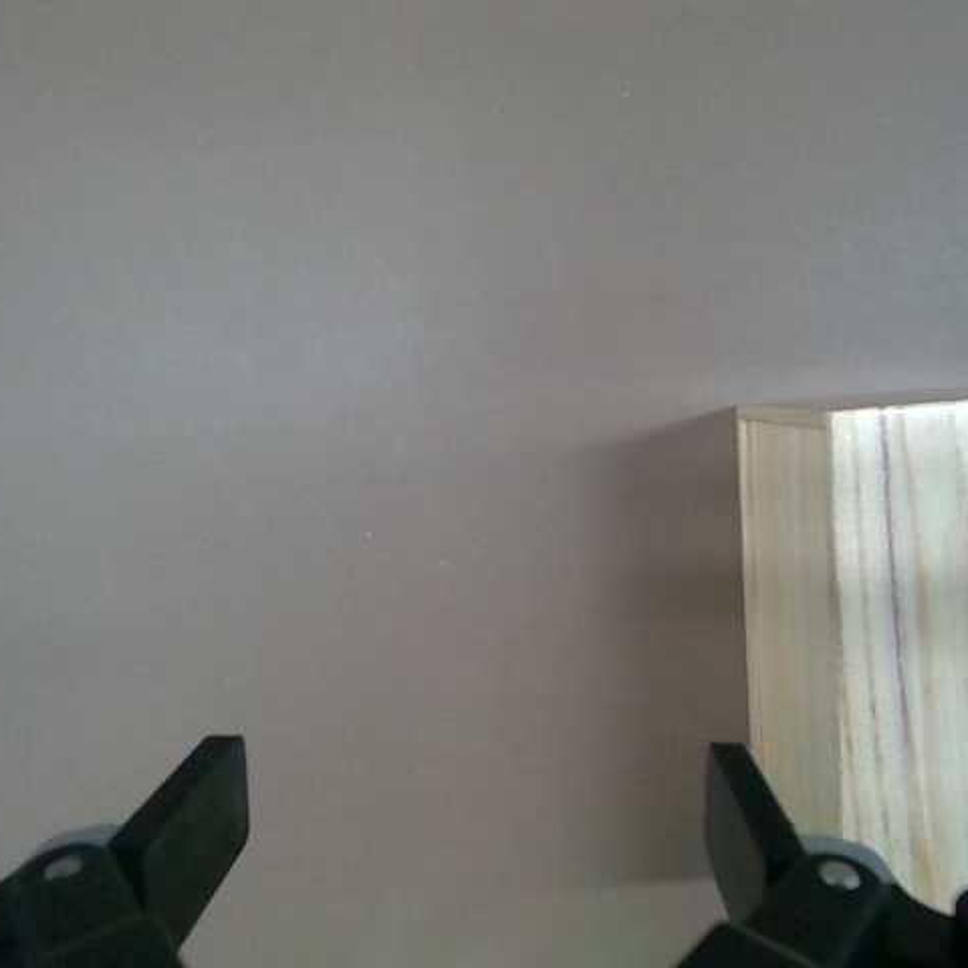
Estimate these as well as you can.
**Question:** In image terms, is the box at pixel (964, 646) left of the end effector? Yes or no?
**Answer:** no

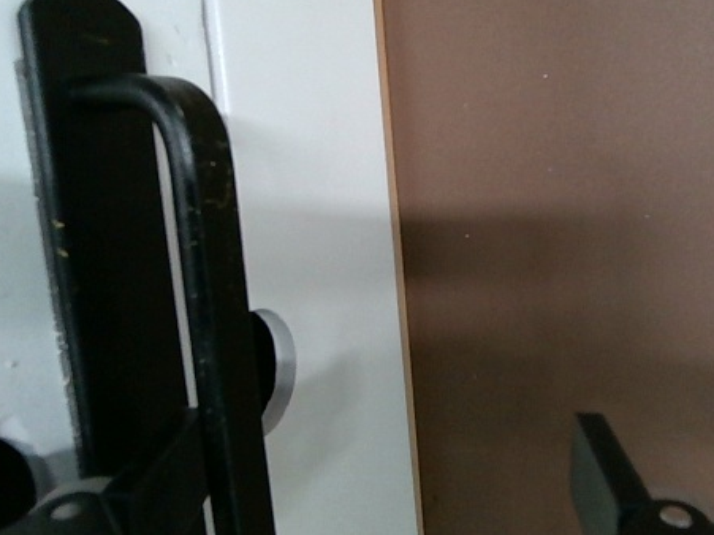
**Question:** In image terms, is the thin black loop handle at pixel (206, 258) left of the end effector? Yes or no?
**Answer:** yes

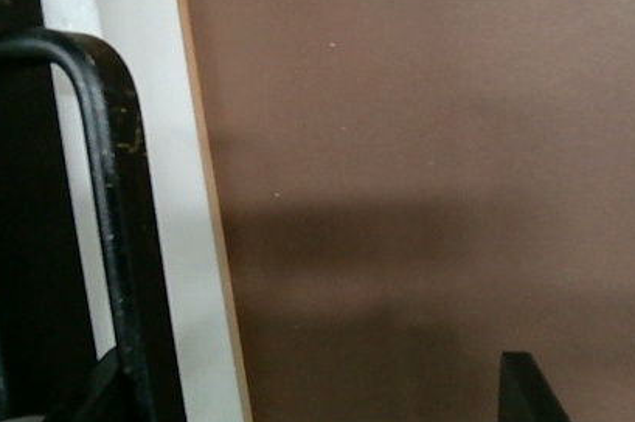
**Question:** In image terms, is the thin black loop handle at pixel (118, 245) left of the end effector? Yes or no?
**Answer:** yes

